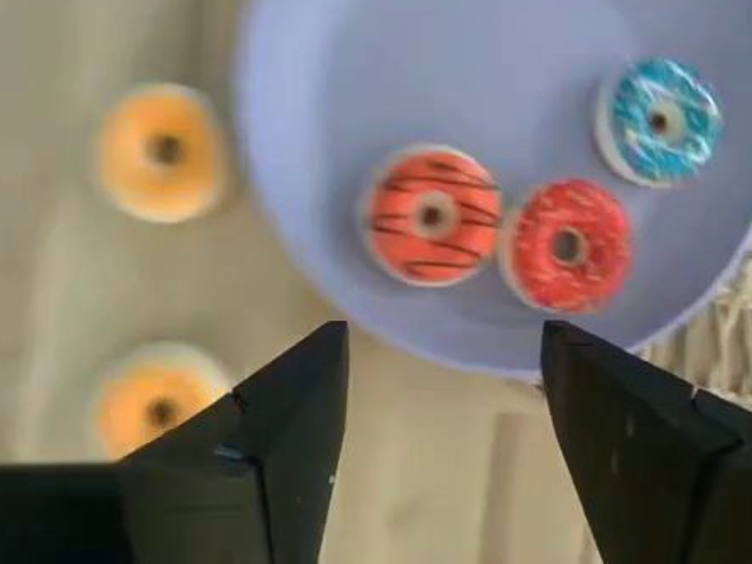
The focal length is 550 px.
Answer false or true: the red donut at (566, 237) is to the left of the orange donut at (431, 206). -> false
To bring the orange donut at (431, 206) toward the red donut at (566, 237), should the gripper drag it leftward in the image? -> no
